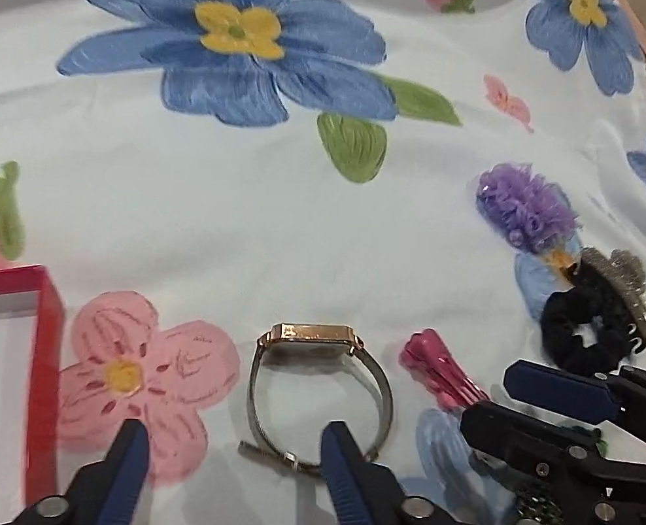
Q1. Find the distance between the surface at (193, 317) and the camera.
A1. around 6.3in

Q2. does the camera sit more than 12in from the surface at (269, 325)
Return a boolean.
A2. false

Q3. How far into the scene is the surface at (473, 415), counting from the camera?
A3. around 5.4in

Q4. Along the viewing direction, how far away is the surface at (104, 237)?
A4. around 6.6in

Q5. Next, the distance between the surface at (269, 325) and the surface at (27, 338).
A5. around 4.2in

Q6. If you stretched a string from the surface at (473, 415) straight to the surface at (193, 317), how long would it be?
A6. around 4.7in

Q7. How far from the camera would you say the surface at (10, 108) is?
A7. around 7.5in

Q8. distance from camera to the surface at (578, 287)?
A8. around 8.3in

